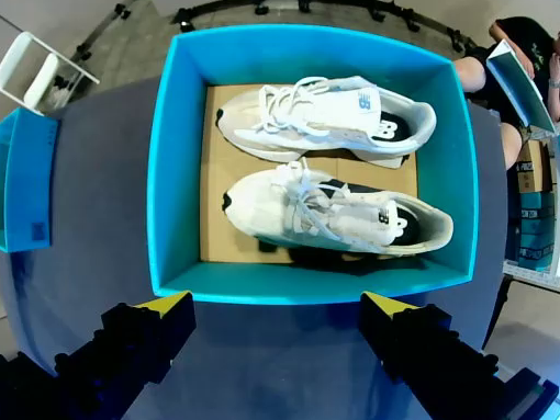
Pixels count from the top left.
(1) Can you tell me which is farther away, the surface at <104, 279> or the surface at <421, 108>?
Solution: surface at <104, 279>
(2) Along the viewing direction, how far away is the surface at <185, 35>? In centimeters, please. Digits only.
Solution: 19.8
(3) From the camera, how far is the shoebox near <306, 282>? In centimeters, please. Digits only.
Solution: 24.7
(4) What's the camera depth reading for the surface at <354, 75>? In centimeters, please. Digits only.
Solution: 29.2
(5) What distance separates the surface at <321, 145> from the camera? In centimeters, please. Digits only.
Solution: 27.3
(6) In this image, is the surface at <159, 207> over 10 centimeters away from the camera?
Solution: Yes.
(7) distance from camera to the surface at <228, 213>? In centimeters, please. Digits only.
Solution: 28.2
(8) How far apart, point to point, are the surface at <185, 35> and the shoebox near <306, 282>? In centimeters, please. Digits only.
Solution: 32.4
